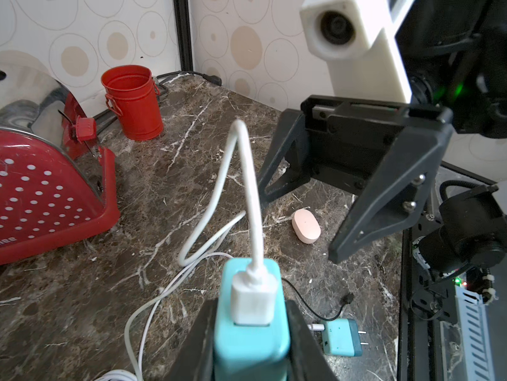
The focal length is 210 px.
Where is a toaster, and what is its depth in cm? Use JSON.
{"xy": [32, 177], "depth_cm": 24.4}
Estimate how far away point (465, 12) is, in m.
0.14
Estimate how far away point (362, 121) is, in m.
0.14
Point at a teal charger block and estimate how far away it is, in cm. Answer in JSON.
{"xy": [341, 332], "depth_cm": 29.1}
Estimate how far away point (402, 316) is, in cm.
33.7
